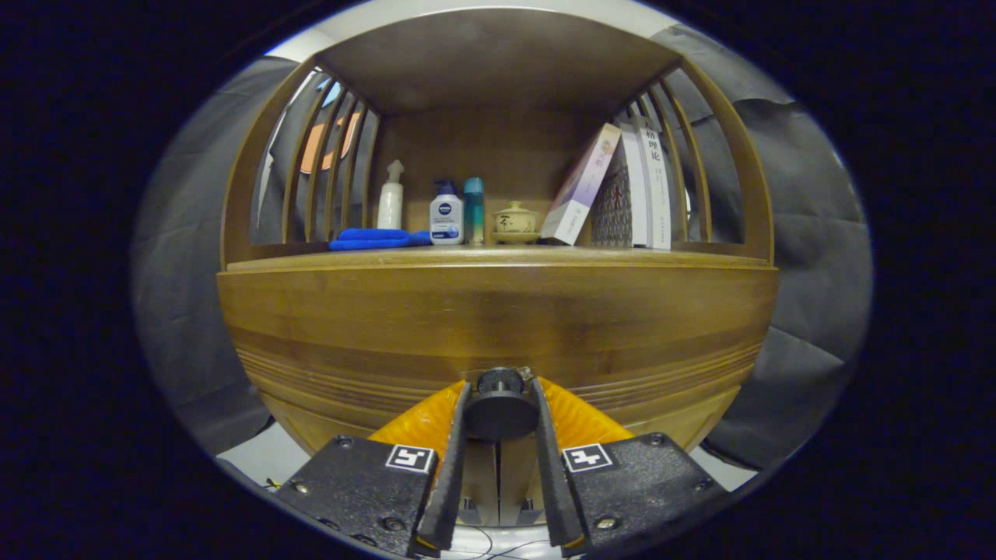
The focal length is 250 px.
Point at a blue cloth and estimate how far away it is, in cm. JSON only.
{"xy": [358, 238], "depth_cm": 32.2}
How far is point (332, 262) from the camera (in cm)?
12.8
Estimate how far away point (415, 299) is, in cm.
13.1
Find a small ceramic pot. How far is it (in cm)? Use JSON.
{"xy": [517, 218], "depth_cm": 39.4}
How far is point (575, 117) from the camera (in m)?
0.42
